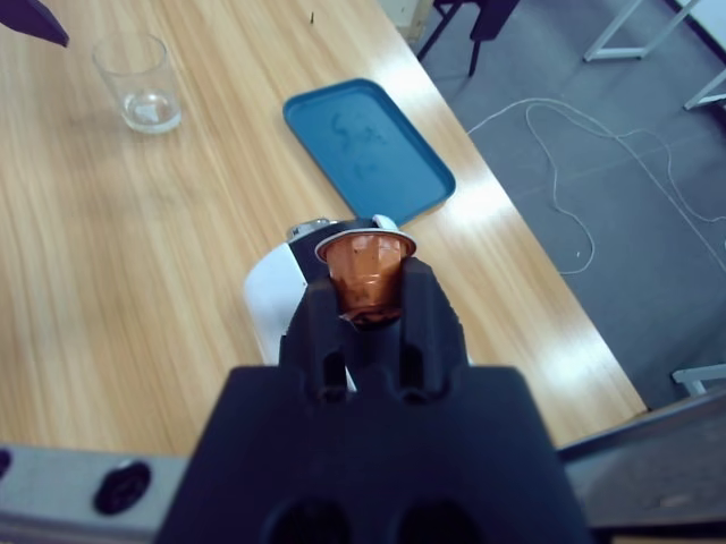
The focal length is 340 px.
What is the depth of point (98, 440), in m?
0.29
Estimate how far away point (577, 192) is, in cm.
172.4
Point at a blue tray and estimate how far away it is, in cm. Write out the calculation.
Location: (369, 150)
Opposite edges: (323, 87), (418, 213)
Apparent span = √((418 − 323)² + (213 − 87)²) = 158 px
Physical span ≈ 23.9 cm
Depth = focal length × physical span ÷ apparent span = 340 × 23.9 ÷ 158 = 51.4 cm
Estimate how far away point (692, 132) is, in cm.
230.4
